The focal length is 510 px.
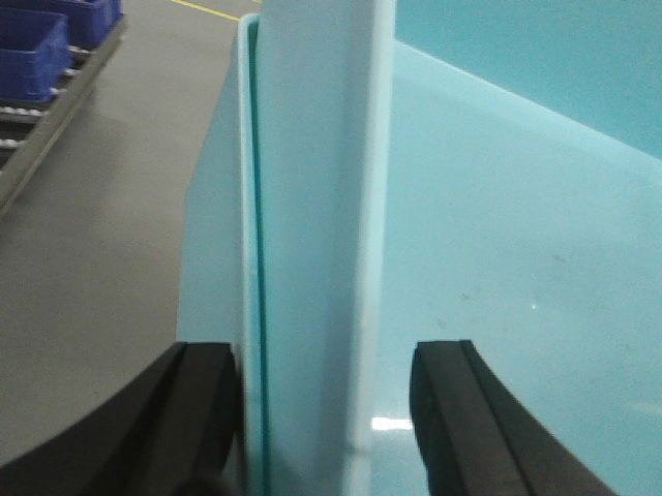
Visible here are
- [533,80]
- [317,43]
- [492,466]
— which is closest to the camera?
[492,466]

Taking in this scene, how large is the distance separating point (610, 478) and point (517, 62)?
19.1 centimetres

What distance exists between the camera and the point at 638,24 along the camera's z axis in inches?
9.14

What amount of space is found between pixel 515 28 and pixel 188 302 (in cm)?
18.1

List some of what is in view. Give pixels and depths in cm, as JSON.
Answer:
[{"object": "pale sky-blue bin", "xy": [497, 258], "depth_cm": 22.6}]

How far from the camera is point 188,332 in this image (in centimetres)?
18.2

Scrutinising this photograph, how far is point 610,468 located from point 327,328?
20.5cm

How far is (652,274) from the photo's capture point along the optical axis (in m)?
0.272

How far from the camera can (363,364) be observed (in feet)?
0.281

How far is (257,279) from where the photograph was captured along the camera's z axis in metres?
0.122

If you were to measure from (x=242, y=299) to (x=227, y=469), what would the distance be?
3.6 cm

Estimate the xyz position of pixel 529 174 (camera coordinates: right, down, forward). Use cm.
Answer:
(10.2, -2.4, 24.7)

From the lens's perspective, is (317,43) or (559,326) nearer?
(317,43)

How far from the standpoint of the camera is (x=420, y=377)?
9.5 cm

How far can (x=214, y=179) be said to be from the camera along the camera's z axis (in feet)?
0.613

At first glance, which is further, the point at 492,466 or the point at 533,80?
the point at 533,80

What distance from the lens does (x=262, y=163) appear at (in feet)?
0.449

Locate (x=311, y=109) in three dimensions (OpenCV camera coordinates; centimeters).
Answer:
(-0.1, -2.5, 11.1)
